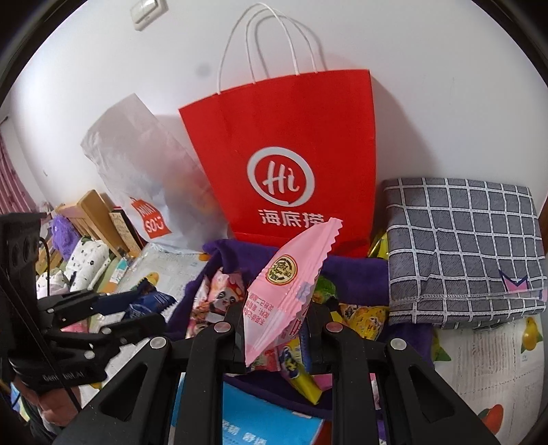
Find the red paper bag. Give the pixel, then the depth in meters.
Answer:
(291, 143), 0.211 meters

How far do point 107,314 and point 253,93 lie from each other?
0.260 meters

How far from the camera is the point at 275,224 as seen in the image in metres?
0.310

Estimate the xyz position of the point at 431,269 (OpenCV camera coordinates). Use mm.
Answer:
(192, 46, 212)

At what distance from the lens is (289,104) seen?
18.2 centimetres

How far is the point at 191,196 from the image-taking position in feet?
1.077

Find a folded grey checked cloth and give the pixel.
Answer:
(462, 246)

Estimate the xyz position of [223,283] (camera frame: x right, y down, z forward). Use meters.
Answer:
(-0.075, 0.070, 0.280)

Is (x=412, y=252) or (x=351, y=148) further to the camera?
(x=412, y=252)

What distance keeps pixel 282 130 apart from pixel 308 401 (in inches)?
11.31

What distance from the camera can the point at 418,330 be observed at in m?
0.187

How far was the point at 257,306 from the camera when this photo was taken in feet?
0.268

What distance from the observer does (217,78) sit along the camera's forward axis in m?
0.259

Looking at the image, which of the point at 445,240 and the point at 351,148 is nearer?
the point at 351,148

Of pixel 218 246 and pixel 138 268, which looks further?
pixel 138 268

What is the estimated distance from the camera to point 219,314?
0.261 meters

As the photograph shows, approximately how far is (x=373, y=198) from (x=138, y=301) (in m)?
0.265

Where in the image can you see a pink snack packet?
(291,283)

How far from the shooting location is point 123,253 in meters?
0.655

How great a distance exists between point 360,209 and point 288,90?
0.522ft
